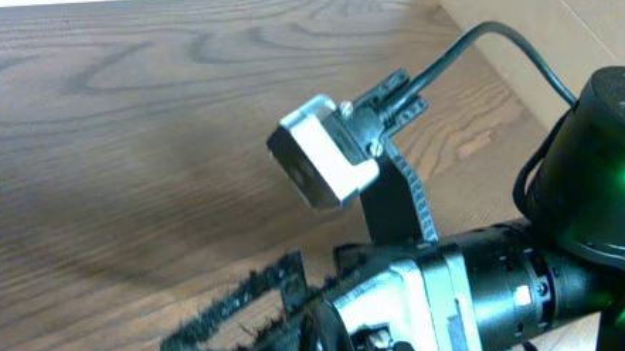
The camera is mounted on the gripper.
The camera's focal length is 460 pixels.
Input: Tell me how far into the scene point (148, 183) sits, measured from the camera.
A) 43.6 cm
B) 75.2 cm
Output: A) 43.6 cm
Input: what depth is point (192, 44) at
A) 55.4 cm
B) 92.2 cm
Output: A) 55.4 cm
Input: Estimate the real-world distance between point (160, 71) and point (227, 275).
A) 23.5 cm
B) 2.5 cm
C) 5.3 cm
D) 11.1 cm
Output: A) 23.5 cm
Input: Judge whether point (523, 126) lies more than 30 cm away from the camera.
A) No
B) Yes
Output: B) Yes
